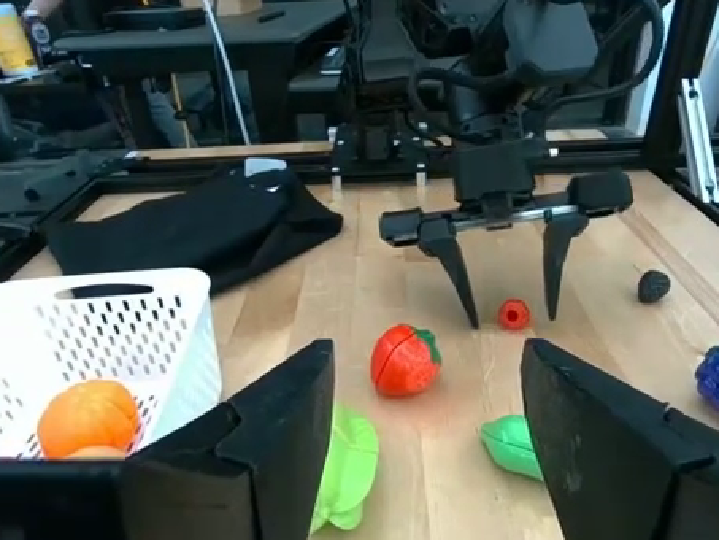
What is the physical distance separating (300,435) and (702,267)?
1.619ft

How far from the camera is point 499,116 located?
0.36m

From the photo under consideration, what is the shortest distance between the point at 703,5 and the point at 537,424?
65.1 centimetres

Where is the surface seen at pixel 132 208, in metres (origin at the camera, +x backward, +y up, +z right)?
(-0.592, 0.069, -0.256)

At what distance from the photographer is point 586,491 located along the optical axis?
76 millimetres

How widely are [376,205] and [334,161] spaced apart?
0.360 ft

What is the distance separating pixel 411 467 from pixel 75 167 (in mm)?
3369

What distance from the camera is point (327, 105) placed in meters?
0.93

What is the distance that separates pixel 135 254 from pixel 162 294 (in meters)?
0.18

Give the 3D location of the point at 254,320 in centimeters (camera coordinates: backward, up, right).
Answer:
(-42.4, -4.1, -8.5)

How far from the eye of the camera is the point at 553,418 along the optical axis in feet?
0.29

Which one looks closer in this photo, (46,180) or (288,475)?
(288,475)

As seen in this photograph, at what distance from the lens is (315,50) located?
97.9 cm

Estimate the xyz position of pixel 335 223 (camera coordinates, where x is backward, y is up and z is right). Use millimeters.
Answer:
(-545, 49, -25)

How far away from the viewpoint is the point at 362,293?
1.472 ft

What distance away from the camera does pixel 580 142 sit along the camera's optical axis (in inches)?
27.28

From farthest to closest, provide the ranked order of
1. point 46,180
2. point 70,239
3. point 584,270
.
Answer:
1. point 46,180
2. point 70,239
3. point 584,270

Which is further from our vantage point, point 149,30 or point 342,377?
point 149,30

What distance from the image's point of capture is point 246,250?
0.49m

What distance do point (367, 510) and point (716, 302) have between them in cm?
33.4

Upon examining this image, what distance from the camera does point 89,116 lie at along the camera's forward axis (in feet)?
9.65

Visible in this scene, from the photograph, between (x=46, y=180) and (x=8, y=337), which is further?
(x=46, y=180)

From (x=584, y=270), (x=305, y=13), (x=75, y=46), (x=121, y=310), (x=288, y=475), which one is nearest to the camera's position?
(x=288, y=475)
